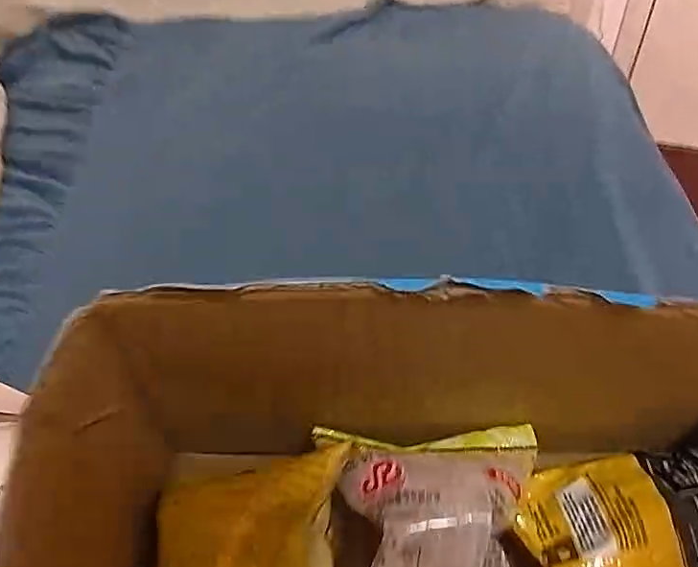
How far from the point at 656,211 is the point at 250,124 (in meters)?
0.598

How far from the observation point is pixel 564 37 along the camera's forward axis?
1044 millimetres

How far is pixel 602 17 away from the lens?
119.8 cm

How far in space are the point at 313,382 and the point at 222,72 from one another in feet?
2.872

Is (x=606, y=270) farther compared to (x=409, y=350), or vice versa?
(x=606, y=270)

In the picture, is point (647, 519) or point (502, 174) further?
point (502, 174)

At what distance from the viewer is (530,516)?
0.618 feet

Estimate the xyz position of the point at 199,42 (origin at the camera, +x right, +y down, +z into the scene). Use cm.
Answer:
(-26.1, -45.0, 100.2)

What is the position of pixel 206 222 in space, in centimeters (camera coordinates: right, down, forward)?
(-18.0, -8.3, 74.9)

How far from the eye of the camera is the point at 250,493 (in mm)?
171

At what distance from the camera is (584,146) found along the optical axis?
0.853m

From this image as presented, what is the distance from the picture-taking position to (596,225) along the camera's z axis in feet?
2.483

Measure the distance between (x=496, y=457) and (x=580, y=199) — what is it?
0.683 meters

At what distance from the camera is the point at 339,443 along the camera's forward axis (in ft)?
0.620

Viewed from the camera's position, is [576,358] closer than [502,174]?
Yes

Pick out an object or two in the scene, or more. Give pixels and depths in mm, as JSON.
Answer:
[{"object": "cardboard box", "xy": [119, 398], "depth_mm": 170}]

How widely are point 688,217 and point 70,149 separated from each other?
922 mm

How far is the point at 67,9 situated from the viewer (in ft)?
3.327
